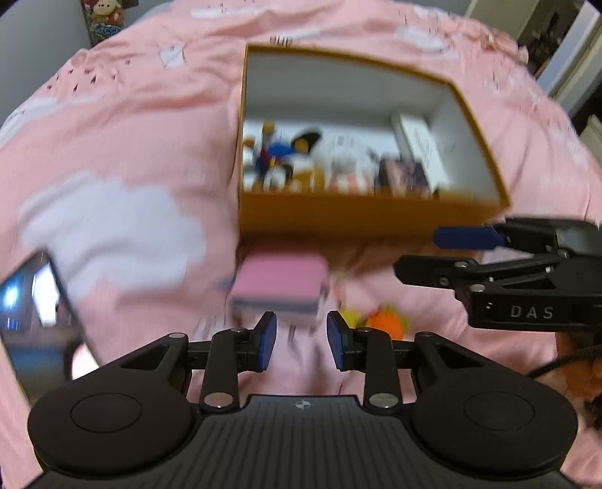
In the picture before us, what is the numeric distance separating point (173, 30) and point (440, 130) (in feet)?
1.716

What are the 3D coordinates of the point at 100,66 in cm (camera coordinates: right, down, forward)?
(-34.8, -31.9, 30.5)

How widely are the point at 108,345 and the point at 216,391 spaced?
0.400 feet

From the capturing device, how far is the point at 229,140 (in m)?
0.295

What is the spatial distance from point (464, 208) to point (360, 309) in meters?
0.154

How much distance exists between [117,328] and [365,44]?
610 mm

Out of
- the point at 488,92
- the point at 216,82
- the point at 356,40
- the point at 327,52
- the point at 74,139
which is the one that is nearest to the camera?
the point at 74,139

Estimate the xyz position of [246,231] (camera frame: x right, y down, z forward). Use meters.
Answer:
(-0.053, -0.019, 0.262)

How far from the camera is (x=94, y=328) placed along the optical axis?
134 millimetres

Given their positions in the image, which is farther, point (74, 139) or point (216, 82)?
point (216, 82)

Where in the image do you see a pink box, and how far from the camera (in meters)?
[280,284], 0.220 meters

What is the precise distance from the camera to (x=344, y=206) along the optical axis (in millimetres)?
234

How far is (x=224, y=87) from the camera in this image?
1.104 feet

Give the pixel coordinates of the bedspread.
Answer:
(131, 131)

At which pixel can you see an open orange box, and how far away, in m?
(360,216), 0.253 m

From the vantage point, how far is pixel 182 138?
24.2cm

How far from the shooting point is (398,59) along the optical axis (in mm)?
463

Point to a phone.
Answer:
[34, 319]

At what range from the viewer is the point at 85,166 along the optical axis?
177 millimetres

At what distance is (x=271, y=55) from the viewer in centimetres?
27.6
